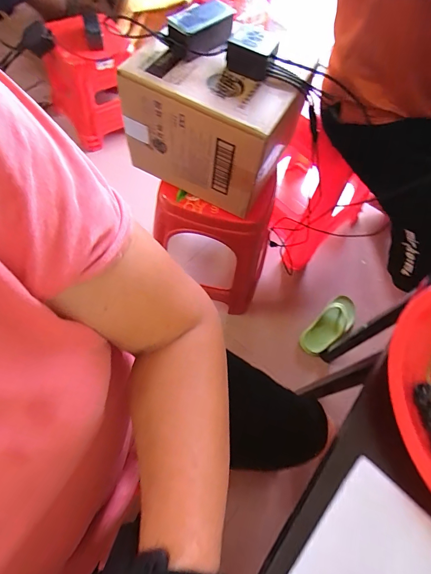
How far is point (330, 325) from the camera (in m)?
1.07
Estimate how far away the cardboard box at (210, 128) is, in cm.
67.8
